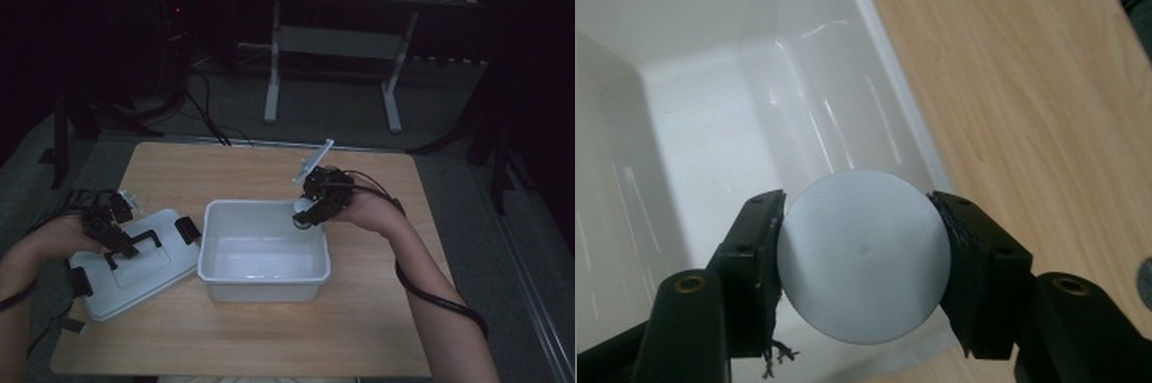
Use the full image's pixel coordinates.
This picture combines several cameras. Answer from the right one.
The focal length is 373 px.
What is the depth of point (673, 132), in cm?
27.4
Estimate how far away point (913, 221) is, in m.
0.09
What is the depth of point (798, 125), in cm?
28.6
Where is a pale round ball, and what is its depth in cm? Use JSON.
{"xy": [865, 257], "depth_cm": 8.5}
